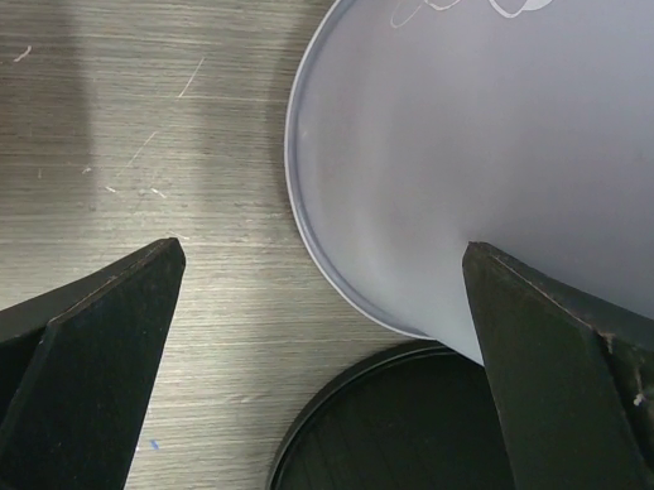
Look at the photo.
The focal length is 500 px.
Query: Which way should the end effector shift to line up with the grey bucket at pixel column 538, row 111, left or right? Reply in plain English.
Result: Relative to the gripper, the grey bucket at pixel column 538, row 111 is on the right.
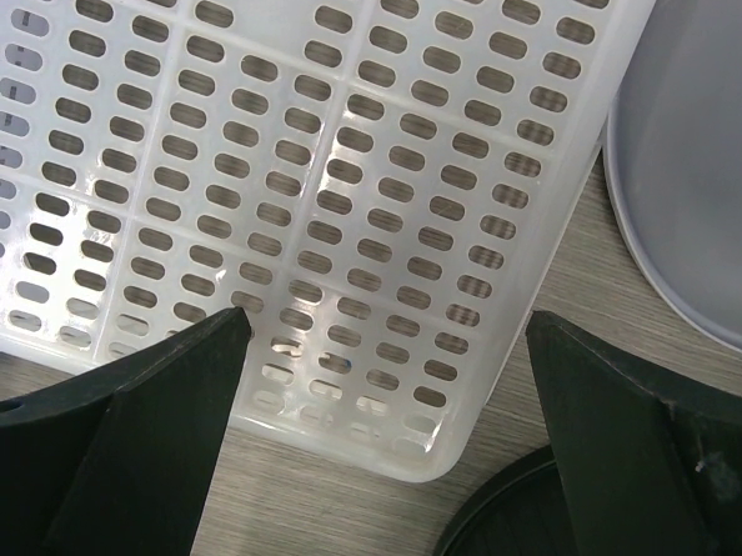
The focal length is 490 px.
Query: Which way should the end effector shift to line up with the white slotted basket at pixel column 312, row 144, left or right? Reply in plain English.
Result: Relative to the gripper, the white slotted basket at pixel column 312, row 144 is on the left.
